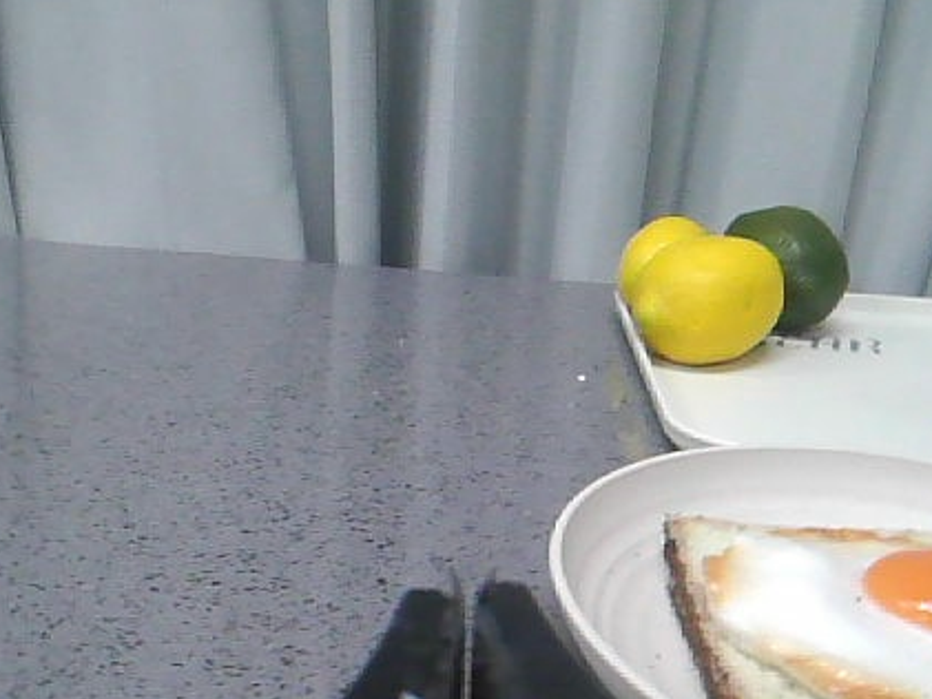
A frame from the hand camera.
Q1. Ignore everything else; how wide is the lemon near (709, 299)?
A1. 2.8 inches.

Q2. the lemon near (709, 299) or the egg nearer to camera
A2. The egg.

